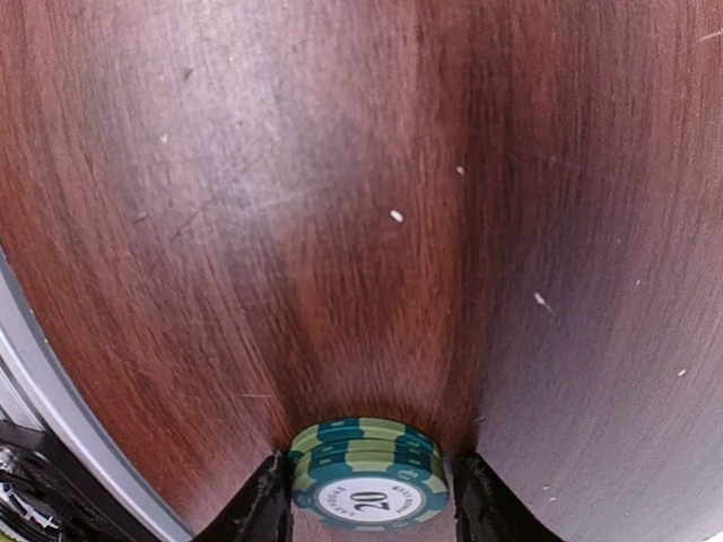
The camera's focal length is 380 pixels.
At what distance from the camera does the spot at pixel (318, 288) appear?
66 mm
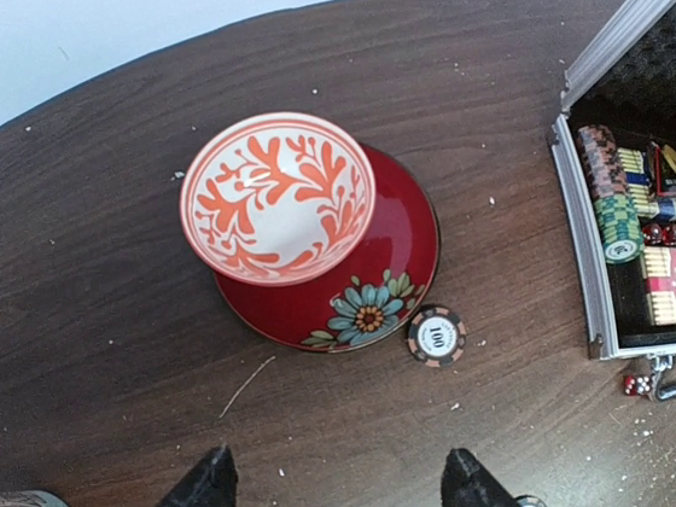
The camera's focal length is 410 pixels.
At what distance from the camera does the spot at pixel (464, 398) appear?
251 mm
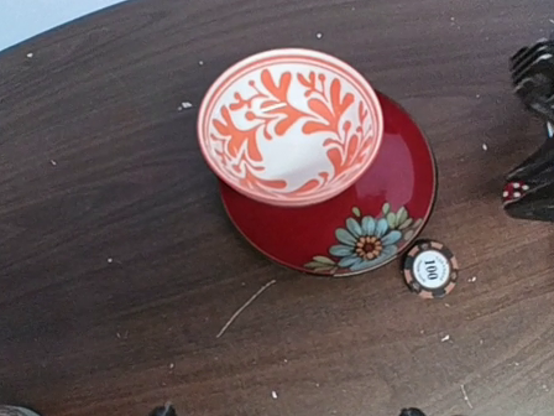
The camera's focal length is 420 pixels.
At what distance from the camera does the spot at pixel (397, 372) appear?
253 mm
